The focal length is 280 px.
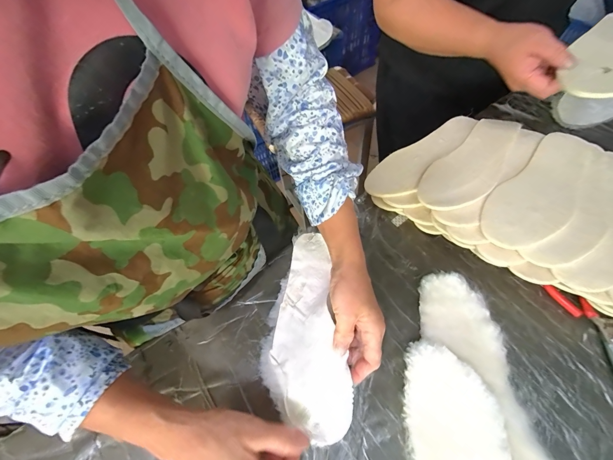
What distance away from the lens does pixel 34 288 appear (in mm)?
155

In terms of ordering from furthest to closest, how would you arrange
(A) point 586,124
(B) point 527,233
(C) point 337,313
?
(A) point 586,124
(B) point 527,233
(C) point 337,313

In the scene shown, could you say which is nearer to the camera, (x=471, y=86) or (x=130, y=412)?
(x=130, y=412)

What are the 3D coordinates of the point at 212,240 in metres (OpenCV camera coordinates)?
(-0.080, 0.009, 0.236)

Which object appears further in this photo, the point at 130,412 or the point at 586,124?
the point at 586,124

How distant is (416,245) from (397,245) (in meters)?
0.03

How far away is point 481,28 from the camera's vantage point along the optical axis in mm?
421

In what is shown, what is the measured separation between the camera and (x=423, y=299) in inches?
14.34

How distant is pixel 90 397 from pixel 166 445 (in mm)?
79

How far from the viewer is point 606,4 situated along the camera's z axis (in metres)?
1.00

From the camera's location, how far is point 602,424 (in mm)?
301

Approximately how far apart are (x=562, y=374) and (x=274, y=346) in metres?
0.34

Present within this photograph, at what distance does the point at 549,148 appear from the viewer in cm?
42.9

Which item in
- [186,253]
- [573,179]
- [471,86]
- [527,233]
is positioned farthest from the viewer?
[471,86]

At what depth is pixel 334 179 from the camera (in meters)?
0.30

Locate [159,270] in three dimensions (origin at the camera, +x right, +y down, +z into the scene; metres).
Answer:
(-0.114, 0.031, 0.215)

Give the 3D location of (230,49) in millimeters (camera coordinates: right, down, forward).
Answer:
(-51, -120, 185)

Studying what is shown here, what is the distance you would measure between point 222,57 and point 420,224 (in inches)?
13.72

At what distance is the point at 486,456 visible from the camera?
10.47 inches

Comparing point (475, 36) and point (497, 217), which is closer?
point (497, 217)

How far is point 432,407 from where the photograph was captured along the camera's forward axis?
299 millimetres

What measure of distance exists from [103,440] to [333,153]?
0.41 metres

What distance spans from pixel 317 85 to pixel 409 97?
486mm
